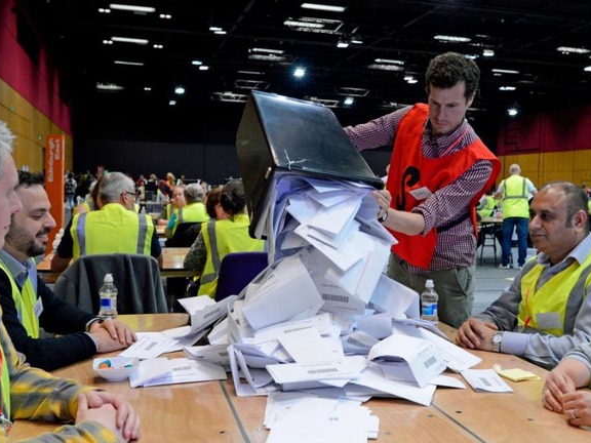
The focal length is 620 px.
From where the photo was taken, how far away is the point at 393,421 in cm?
144

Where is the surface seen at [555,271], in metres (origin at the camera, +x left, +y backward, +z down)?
(-0.99, -2.31, 0.19)

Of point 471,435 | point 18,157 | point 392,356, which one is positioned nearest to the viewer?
point 471,435

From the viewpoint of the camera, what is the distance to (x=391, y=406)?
154cm

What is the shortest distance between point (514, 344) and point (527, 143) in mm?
25196

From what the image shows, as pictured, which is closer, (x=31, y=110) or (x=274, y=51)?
(x=31, y=110)

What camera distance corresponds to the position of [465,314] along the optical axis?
2.63 m

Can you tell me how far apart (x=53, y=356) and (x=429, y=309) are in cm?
139

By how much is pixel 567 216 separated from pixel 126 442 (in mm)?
1783

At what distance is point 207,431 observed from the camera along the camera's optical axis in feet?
4.58

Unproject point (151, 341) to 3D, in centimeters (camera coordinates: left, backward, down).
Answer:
(49, -215, 41)

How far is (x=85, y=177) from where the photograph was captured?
1588 cm

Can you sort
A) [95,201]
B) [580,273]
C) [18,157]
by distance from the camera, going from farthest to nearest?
[18,157]
[95,201]
[580,273]

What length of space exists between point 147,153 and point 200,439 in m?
24.2

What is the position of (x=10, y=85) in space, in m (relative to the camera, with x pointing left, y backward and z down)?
(4.83, -10.89, -2.31)

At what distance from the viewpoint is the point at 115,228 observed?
416cm

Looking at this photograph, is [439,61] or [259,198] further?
[439,61]

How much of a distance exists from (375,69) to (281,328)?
16.5 metres

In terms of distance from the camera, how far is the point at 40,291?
266cm

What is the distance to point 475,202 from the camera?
2561 mm

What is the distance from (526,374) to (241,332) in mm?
853

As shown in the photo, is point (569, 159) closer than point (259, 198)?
No

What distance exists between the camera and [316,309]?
1.78m
